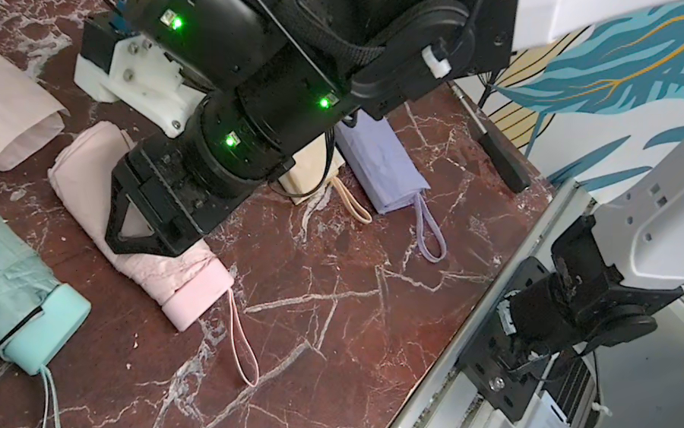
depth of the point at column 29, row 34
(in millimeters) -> ~426mm
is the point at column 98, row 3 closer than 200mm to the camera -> no
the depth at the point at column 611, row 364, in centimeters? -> ~63.6cm
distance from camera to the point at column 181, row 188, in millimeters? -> ~295mm
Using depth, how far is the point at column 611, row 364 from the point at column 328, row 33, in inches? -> ~21.7in
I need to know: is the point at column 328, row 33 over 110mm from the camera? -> yes
